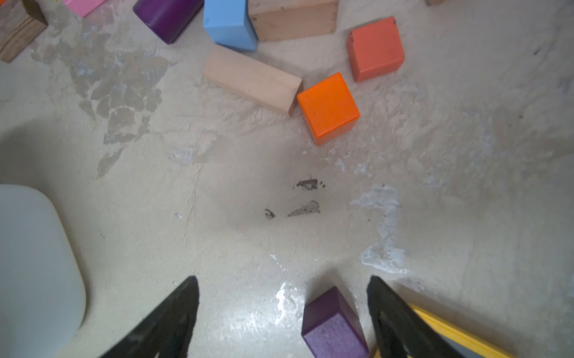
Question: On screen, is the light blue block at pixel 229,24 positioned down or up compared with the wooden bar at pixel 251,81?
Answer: up

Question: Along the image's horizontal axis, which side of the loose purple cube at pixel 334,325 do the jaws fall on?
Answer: left

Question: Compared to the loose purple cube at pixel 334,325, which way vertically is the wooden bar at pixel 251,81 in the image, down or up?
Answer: up

